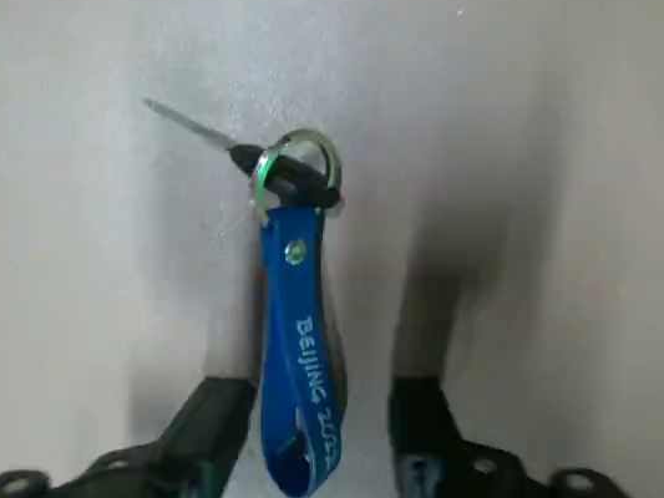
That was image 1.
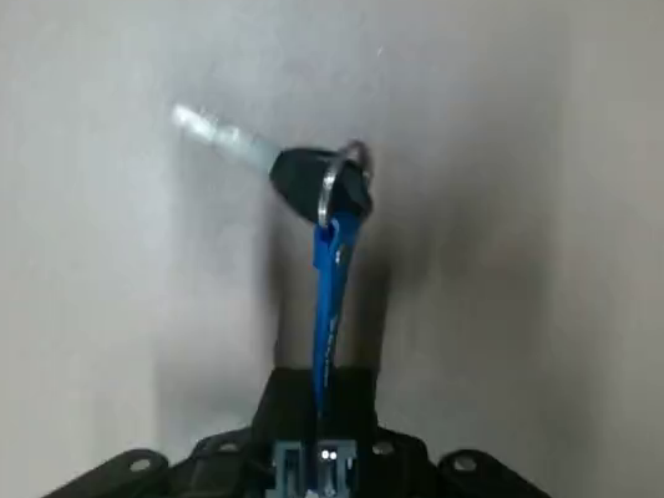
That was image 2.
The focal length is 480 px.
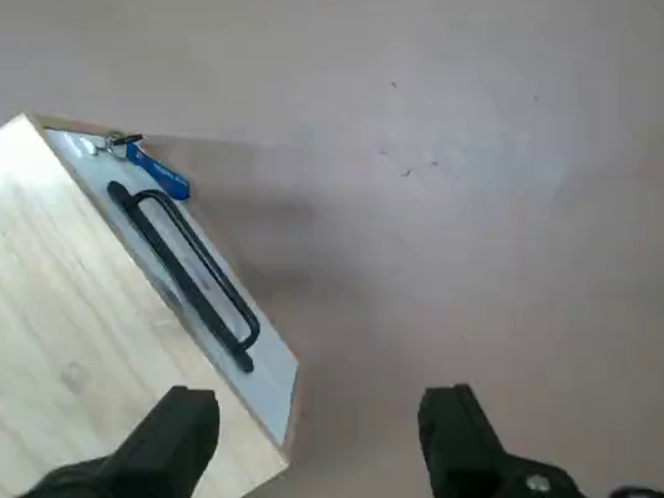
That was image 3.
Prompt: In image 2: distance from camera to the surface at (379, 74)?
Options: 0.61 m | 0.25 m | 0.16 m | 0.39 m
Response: 0.16 m

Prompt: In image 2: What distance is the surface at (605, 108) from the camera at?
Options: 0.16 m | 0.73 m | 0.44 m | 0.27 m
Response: 0.16 m

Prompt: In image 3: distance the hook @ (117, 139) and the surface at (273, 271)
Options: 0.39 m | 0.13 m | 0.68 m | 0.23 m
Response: 0.23 m

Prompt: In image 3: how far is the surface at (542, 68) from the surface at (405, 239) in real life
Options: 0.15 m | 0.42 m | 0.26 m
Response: 0.26 m

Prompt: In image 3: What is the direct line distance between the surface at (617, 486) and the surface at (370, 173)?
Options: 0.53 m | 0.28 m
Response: 0.53 m

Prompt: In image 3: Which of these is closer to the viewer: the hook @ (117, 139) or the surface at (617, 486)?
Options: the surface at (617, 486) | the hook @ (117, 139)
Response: the hook @ (117, 139)

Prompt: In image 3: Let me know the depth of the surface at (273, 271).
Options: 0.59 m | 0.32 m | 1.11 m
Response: 0.59 m

